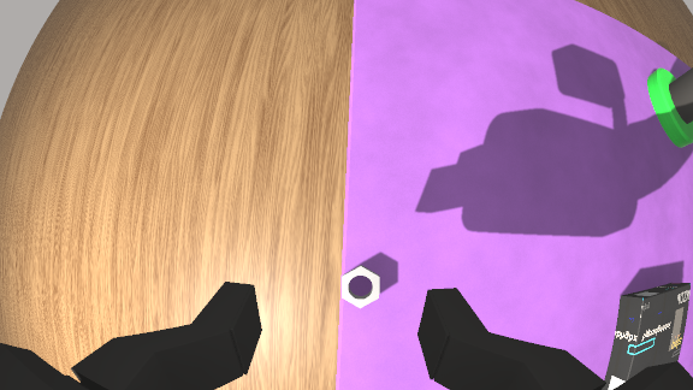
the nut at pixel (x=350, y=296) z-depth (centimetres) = 14
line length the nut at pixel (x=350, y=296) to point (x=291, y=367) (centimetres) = 79
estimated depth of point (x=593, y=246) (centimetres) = 14
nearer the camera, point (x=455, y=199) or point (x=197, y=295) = point (x=455, y=199)
